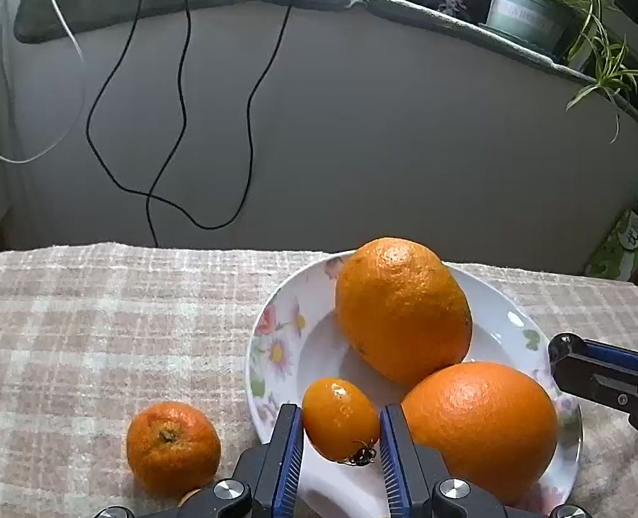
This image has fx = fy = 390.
Compute the depth of the checked cloth seen at x=34, y=339 in camera coordinates. A rough figure will do. Write numbers in words.
=> seventeen centimetres
Report the depth value at the spot at pixel x=243, y=159. A rough figure will do. Write numbers in words.
=> fifty-one centimetres
How far away from the viewer does the flowered plate seen at x=279, y=339 sit? A rough figure will do. Write numbers in words.
=> eighteen centimetres
Of the spot at pixel x=361, y=243 and the spot at pixel x=26, y=305, which sits deeper in the scene?
=> the spot at pixel x=361, y=243
